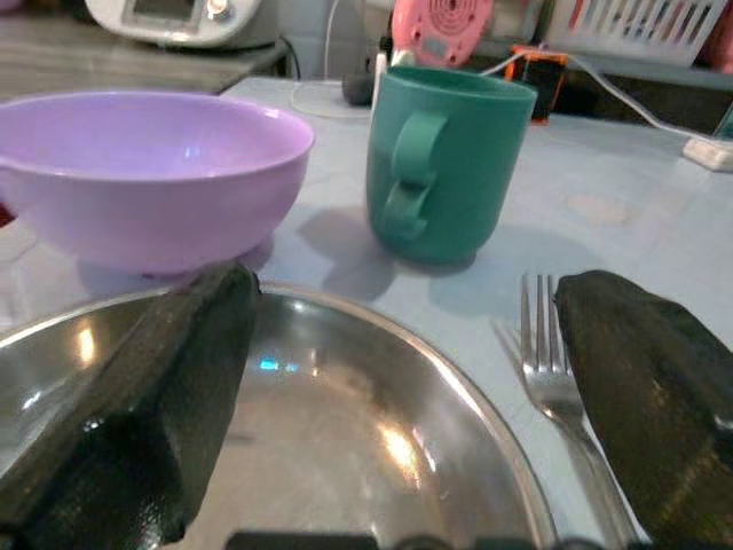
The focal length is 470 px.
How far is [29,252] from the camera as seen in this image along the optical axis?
218 mm

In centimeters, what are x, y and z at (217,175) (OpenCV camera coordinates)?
(-5.3, -3.2, 16.0)

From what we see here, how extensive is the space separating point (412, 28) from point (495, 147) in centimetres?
45.1

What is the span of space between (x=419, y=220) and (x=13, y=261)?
187 mm

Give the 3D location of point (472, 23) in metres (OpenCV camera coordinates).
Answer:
(0.137, -0.325, 0.615)

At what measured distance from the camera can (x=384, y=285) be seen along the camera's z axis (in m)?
0.230

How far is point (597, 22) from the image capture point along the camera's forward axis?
0.649m

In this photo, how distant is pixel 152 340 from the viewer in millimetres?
65

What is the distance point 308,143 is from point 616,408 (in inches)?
6.80

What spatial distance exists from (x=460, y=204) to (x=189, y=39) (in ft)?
2.096

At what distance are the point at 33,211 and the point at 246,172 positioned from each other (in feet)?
0.246

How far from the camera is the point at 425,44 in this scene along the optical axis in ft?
1.973

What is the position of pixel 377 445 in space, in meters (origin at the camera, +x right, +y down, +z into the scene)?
(0.002, 0.054, 0.143)

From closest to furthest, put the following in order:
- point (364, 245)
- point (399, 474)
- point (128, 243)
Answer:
1. point (399, 474)
2. point (128, 243)
3. point (364, 245)

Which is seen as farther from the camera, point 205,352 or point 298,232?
point 298,232

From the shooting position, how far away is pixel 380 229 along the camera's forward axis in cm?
23.5

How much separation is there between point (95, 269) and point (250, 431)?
122 millimetres

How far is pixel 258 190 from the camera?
0.602 feet

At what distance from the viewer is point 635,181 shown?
0.453 meters

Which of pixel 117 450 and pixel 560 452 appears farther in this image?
pixel 560 452

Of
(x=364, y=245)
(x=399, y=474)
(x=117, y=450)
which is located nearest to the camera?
(x=117, y=450)

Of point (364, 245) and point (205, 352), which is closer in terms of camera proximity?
point (205, 352)

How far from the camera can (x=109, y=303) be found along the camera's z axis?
14.6 cm
